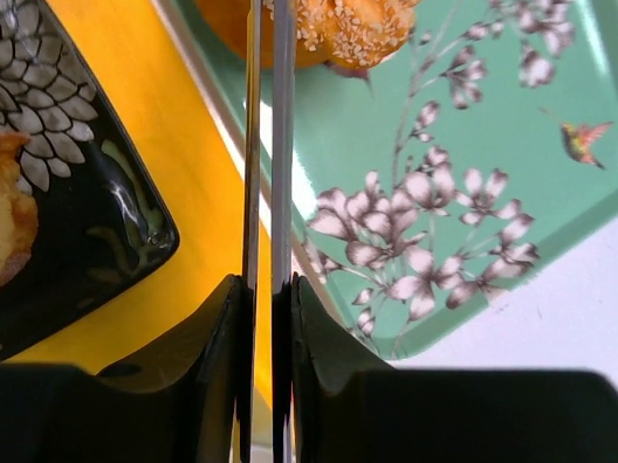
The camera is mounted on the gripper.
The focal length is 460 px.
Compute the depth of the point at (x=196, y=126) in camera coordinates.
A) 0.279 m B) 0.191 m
A) 0.279 m
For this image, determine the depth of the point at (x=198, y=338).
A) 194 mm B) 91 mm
B) 91 mm
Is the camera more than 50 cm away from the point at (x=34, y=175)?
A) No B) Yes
A) No
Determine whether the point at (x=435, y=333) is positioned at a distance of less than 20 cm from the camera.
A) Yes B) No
B) No
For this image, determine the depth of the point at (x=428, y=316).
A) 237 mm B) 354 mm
B) 354 mm
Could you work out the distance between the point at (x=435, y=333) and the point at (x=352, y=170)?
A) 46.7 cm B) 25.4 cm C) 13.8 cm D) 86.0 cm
C) 13.8 cm
